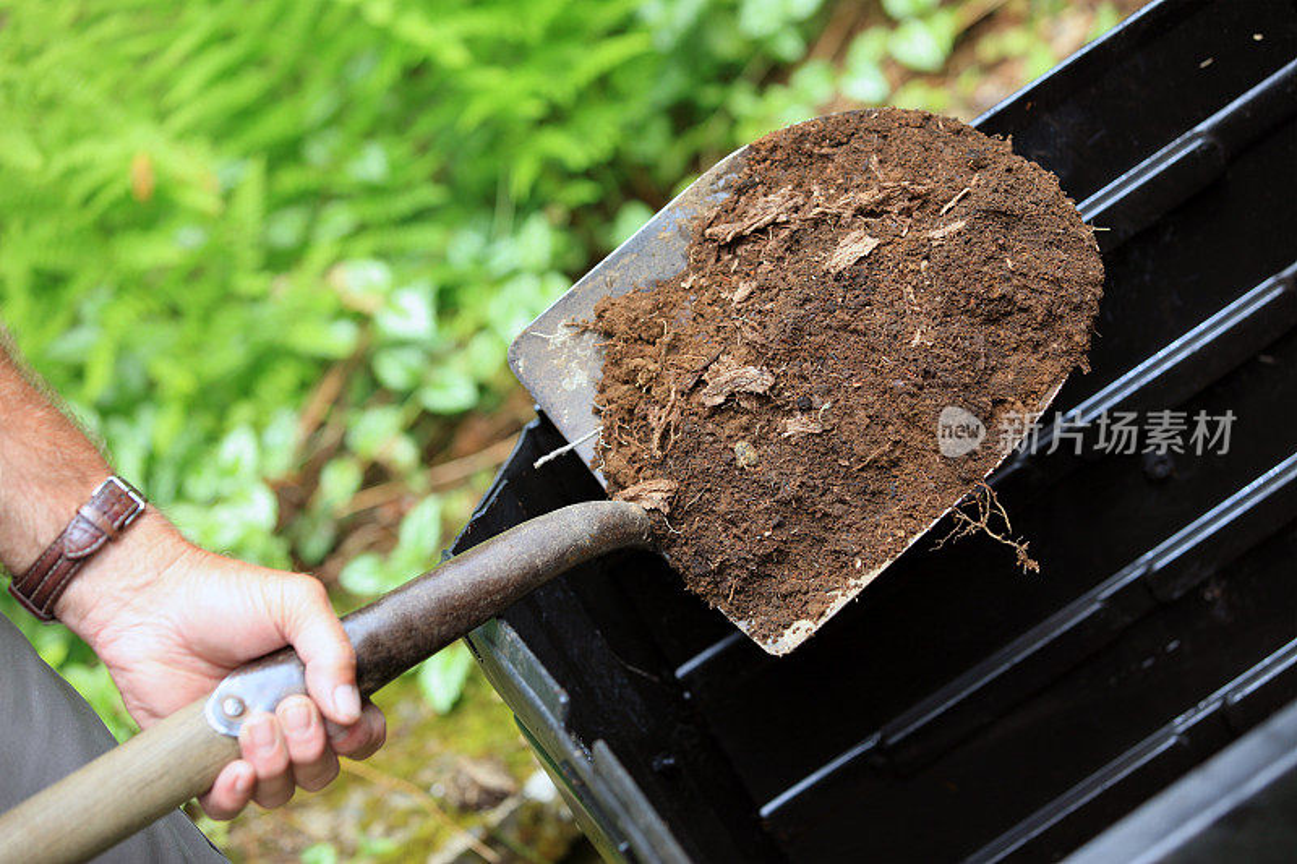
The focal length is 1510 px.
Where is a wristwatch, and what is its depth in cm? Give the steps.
Pixel: (78, 545)
Edges: (23, 605), (130, 485)
Apparent size = √((130 − 23)² + (605 − 485)²) = 161 px
Physical size ≈ 7.0 cm
Distance = focal length × physical size / apparent size = 1510 × 7.0 / 161 = 65.7 cm
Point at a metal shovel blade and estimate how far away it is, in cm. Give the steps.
Pixel: (582, 357)
Edges: (597, 265), (777, 654)
Apparent size = √((777 − 597)² + (654 − 265)²) = 429 px
Physical size ≈ 21.3 cm
Distance = focal length × physical size / apparent size = 1510 × 21.3 / 429 = 75.0 cm
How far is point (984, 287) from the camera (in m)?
0.694
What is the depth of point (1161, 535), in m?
0.824
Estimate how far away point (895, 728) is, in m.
0.800
